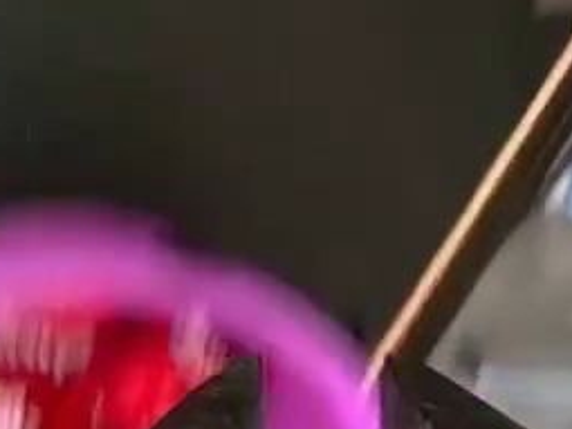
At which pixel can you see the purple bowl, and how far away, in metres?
(25, 293), 0.147 metres

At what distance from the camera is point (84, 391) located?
25.7cm

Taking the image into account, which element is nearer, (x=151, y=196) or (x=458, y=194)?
(x=151, y=196)

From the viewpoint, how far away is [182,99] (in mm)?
282

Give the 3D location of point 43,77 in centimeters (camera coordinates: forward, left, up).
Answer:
(26.2, 8.7, 4.9)

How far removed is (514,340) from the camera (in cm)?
141.6

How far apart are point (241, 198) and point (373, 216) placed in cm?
6.2

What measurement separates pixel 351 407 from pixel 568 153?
217 mm

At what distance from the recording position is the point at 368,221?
32.4 cm

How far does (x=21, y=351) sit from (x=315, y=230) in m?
0.13

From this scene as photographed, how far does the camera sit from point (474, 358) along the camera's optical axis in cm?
139.5

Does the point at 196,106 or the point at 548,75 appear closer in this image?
the point at 196,106

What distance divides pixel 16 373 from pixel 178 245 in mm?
80

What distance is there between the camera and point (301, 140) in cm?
30.3

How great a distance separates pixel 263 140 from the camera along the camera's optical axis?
297 millimetres

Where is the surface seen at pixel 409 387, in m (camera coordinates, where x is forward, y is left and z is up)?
(0.089, -0.015, -0.021)

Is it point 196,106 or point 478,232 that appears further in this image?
point 478,232

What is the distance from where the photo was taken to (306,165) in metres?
0.31
